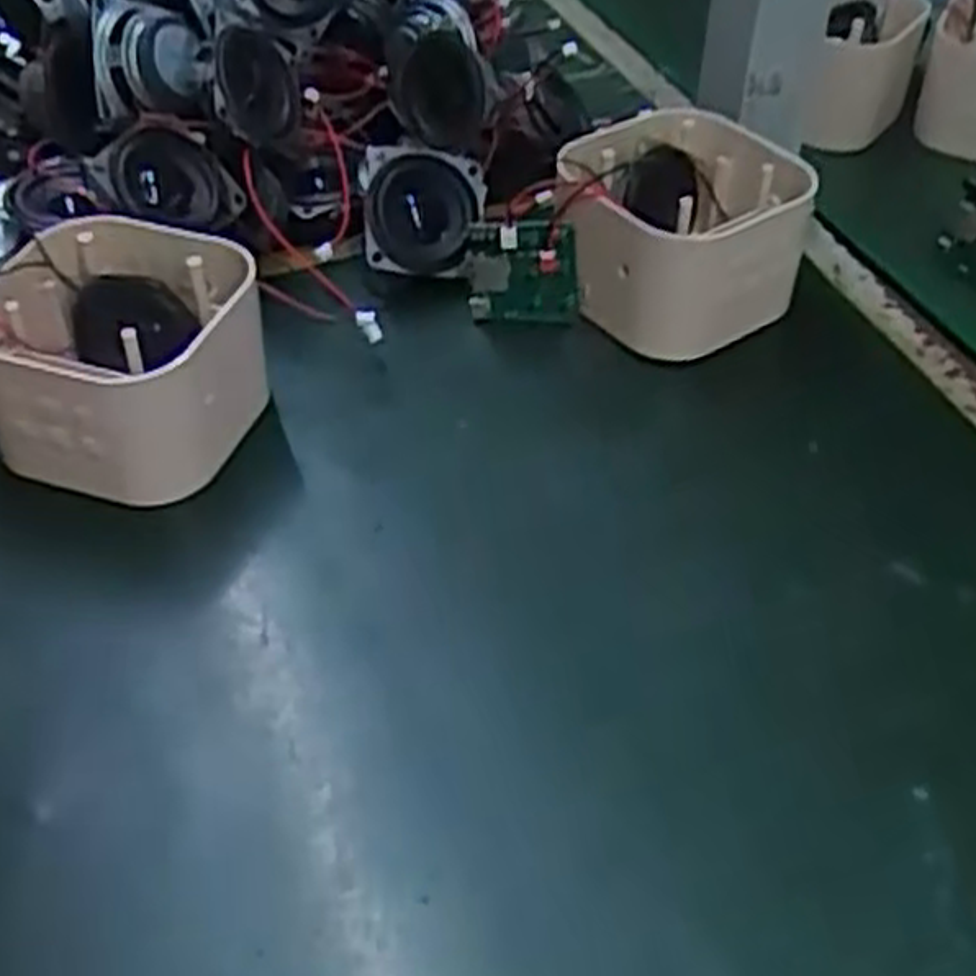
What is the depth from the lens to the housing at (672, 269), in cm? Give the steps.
Edges: (557, 196), (816, 196)
Real size parallel to the image plane: about 10.7 cm
Apparent size = 816 - 557 = 259 px
Focal length: about 1260 px
Distance from the camera = focal length * real size / apparent size = 1260 * 10.7 / 259 = 52.1 cm
